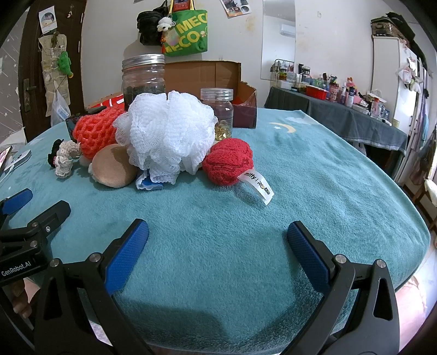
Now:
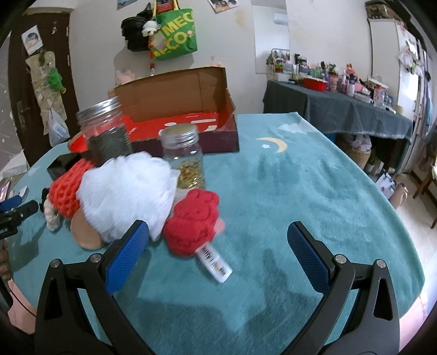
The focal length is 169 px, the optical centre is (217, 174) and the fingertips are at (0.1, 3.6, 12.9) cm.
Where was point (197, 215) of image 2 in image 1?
[239, 148]
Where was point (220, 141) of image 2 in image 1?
[240, 115]
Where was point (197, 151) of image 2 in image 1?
[230, 109]
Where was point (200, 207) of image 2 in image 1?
[239, 143]
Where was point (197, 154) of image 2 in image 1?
[230, 113]
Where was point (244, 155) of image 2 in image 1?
[260, 130]
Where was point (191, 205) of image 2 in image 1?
[230, 142]
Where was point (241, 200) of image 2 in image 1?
[265, 155]
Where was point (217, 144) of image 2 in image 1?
[237, 117]
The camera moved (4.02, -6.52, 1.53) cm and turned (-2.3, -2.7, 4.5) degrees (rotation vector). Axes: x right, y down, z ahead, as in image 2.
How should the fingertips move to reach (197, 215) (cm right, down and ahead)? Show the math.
In image 1: (239, 148)
Lens distortion: small
With the camera's turn undone = (239, 148) rotated by (2.3, 2.7, -4.5) degrees = (245, 139)
Parallax in y = 139 − 215 = -76 px
Pixels from centre = 139 − 174 = -35 px
Depth = (focal length × move down − pixels from centre × move ahead) ÷ parallax = (169 × (-6.52) − (-35) × 1.53) ÷ (-76) = (-1101.88 − (-53.55)) ÷ (-76) = -1048.33 ÷ (-76) = 13.8 cm
Right of the camera ≈ -1.6 cm
Down from the camera ≈ 3.5 cm
From the fingertips = (right, down, depth) − fingertips = (-1.6, 3.5, 13.8) − (0.1, 3.6, 12.9) = (-1.7, -0.1, 0.9) cm
If I closed now, would that point be between the fingertips? maybe
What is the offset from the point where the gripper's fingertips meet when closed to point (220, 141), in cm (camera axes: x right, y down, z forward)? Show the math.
In image 1: (240, 115)
Lens distortion: too large to triangulate
Depth ≈ 25.9 cm
Right of the camera = (x − centre x) × depth ÷ focal length = (220 − 217) × 25.9 ÷ 169 = 0.5 cm
Down from the camera = (y − centre y) × depth ÷ focal length = (141 − 174) × 25.9 ÷ 169 = -5.1 cm
From the fingertips = (right, down, depth) − fingertips = (0.5, -5.1, 25.9) − (0.1, 3.6, 12.9) = (0.4, -8.7, 13.0) cm
If I closed now, would that point be between the fingertips? no
